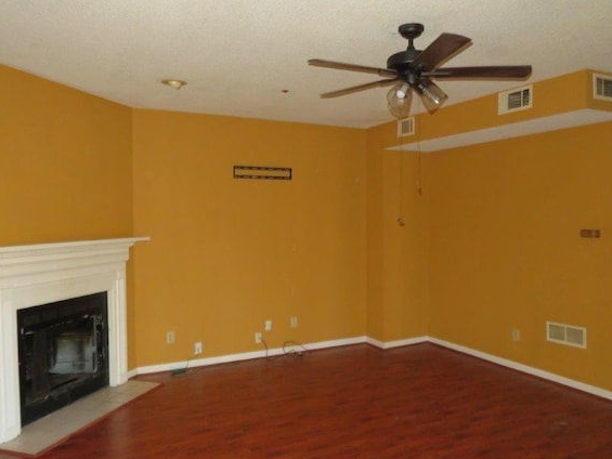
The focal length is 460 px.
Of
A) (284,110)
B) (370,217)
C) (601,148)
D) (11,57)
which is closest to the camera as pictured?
(11,57)

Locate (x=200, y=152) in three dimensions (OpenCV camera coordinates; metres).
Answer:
(-1.10, -0.81, 4.78)

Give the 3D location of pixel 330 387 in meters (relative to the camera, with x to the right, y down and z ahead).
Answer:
(0.23, 1.47, 4.26)

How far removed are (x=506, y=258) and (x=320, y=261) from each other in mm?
2035

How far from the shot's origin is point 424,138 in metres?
4.81

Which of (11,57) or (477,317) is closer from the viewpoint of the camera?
(11,57)

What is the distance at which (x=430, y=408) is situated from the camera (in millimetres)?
3753

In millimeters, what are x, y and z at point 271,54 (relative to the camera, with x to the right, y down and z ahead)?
(-230, -1156, 3051)

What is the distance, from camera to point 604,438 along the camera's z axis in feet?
10.6

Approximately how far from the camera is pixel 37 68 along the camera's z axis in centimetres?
331

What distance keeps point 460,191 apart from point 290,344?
2645mm

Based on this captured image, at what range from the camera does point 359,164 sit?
569 centimetres

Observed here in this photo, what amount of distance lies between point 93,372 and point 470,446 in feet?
10.3

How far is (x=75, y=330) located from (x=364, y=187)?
3.54 m

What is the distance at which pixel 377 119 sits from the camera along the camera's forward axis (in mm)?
5175

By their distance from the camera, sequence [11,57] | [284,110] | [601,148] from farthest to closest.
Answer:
[284,110] → [601,148] → [11,57]

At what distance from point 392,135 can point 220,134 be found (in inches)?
75.6

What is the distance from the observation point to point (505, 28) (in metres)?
2.67

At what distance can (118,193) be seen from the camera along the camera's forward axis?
434cm

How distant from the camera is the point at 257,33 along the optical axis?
2.69 m

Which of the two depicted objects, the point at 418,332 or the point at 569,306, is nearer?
the point at 569,306

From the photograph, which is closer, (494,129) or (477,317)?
(494,129)

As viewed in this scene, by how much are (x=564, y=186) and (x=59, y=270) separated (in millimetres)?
4403
